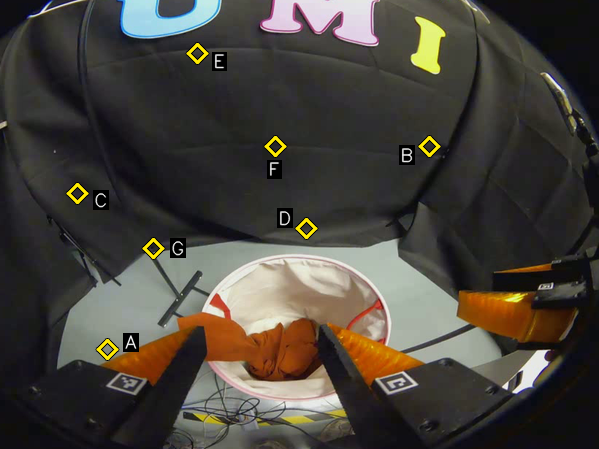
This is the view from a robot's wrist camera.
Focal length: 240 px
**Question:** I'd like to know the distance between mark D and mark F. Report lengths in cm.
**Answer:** distance from mark D to mark F is roughly 43.9 centimetres

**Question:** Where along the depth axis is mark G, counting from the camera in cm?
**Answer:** The distance from the camera to mark G comes out to 92.9 centimetres.

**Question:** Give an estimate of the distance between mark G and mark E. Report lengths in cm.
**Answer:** From mark G to mark E it is 93.7 centimetres.

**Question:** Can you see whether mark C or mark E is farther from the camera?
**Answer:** When mark C and mark E are compared by camera distance, the farther is mark C.

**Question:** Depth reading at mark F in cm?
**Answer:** In camera coordinates, mark F has a depth of 64.7 centimetres.

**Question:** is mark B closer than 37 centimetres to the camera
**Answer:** No.

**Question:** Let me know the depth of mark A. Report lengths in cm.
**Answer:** Measured from the camera, mark A is 64.0 centimetres away.

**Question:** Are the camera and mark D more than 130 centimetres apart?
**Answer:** No.

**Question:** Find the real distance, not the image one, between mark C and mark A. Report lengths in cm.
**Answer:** The direct distance between mark C and mark A works out to 80.8 centimetres.

